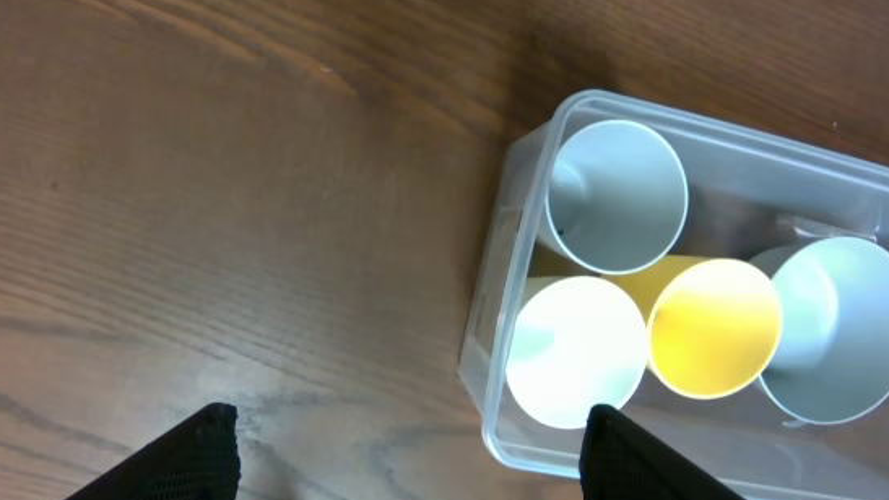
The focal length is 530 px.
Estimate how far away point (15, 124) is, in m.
0.298
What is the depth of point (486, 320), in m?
0.311
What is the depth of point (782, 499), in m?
0.284
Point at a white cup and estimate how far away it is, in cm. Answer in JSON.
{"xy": [616, 197], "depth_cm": 31.8}
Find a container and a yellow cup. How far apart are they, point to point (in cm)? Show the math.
Container: pixel (782, 193), depth ≈ 34.5 cm
Yellow cup: pixel (707, 301), depth ≈ 28.6 cm
Offset across the image ≈ 10.6 cm
Depth offset = 34.5 − 28.6 = 5.9 cm
Straight-line distance = √(offset across the image² + depth offset²) = √(10.6² + 5.9²) = 12.1 cm
